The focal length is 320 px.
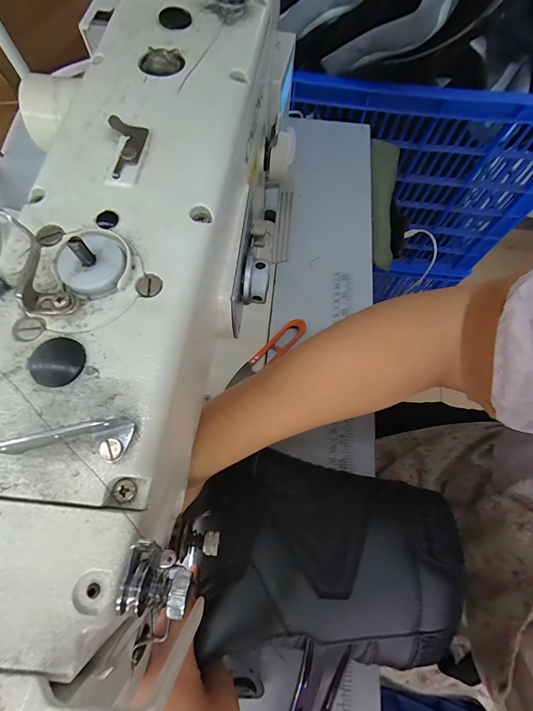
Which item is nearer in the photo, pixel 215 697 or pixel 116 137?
pixel 116 137

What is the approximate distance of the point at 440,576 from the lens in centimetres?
22.4

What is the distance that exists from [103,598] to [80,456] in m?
0.047

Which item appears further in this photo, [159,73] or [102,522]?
[159,73]

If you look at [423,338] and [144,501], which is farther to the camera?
[423,338]

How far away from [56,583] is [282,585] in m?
0.173

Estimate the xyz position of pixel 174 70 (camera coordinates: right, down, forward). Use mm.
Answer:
(-56, -173, 197)

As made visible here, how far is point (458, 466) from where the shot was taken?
45.3cm

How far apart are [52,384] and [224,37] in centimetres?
23.9

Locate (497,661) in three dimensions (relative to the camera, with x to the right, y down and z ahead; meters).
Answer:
(0.174, 0.231, 0.244)

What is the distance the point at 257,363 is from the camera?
375 mm

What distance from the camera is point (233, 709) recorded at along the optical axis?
0.203 meters

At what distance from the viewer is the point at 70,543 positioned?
0.359 ft

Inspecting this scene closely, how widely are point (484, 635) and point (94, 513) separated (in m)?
0.354

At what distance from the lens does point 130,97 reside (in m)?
0.187

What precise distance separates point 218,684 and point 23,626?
0.172 meters

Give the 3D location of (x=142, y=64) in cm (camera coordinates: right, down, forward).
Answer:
(-7.5, -17.7, 19.8)

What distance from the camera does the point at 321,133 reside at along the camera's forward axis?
49.2 cm

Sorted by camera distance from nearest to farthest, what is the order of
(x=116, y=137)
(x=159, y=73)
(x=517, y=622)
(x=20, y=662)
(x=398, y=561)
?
(x=20, y=662)
(x=116, y=137)
(x=159, y=73)
(x=398, y=561)
(x=517, y=622)

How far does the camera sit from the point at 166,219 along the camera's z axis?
0.158 m

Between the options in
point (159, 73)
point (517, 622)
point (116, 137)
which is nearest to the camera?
point (116, 137)

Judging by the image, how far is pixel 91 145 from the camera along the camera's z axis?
0.174 meters

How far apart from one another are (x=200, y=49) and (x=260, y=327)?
24.6 cm
